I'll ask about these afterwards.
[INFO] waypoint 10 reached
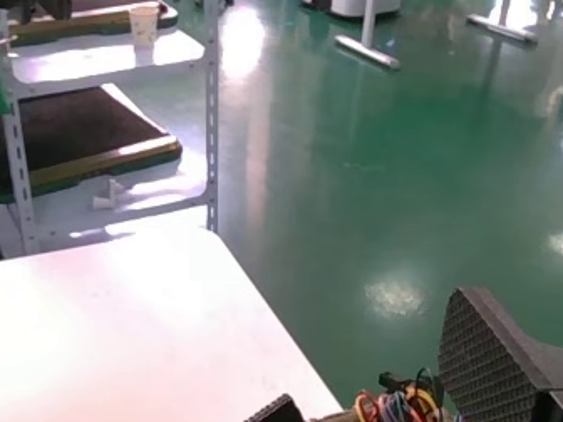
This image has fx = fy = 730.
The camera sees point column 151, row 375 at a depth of 35 inches.
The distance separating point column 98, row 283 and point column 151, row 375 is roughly 8 inches.
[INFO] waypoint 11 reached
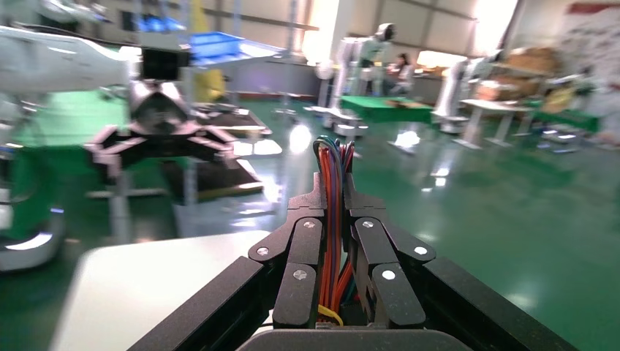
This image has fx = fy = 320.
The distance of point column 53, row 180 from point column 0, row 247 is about 21 inches.
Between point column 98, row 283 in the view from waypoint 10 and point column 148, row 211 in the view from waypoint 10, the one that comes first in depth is point column 98, row 283 in the view from waypoint 10.
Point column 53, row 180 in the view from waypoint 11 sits 52 inches from the camera.
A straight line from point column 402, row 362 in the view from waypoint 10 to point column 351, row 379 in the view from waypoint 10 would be 6 inches long.
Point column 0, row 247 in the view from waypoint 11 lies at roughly 59 inches from the camera.
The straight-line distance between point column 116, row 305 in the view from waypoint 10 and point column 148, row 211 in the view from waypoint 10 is 36 inches.
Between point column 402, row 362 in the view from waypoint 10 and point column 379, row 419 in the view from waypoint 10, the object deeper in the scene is point column 402, row 362 in the view from waypoint 10.
